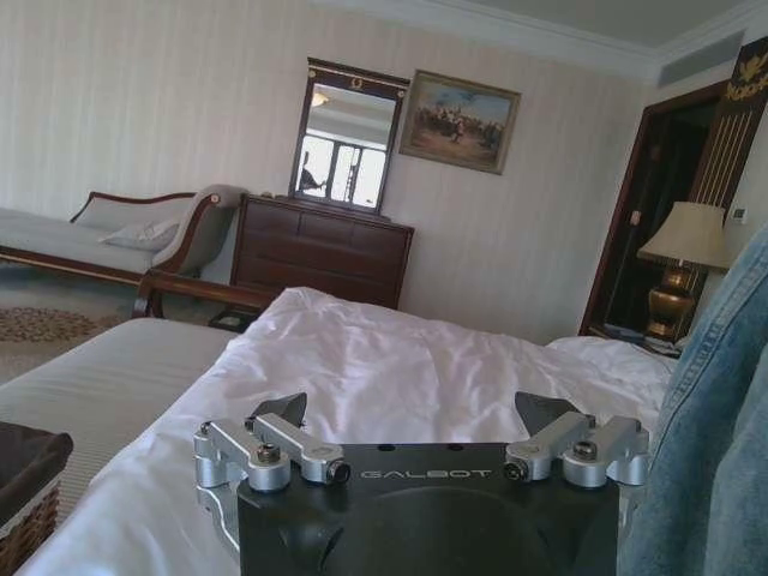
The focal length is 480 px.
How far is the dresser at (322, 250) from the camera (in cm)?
307.9
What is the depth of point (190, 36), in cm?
317.8
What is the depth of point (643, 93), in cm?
340.3
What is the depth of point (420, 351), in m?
1.24
